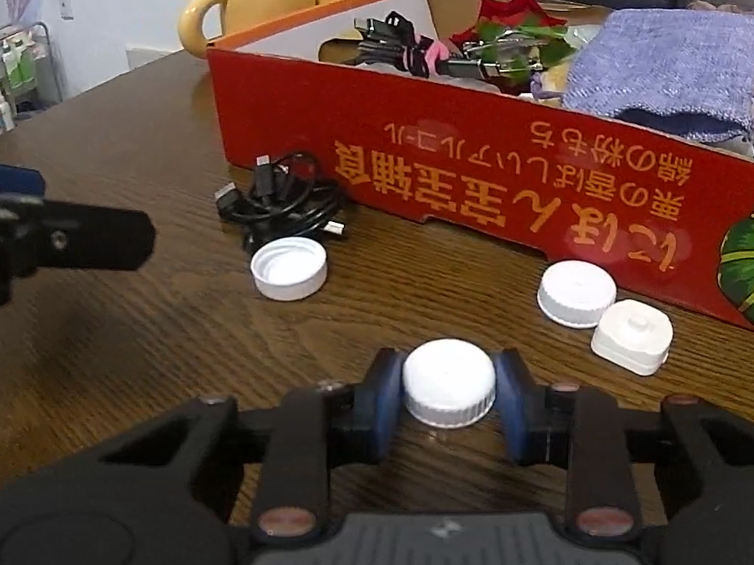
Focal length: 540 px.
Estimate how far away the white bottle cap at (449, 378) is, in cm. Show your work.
True span ≈ 2.5 cm
Endpoints: (449, 338), (449, 428)
Apparent span = 428 - 338 = 90 px
Distance = focal length * true span / apparent span = 540 * 2.5 / 90 = 15.0 cm
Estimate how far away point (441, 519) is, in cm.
5.7
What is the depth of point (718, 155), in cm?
16.2
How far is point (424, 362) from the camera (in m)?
0.145
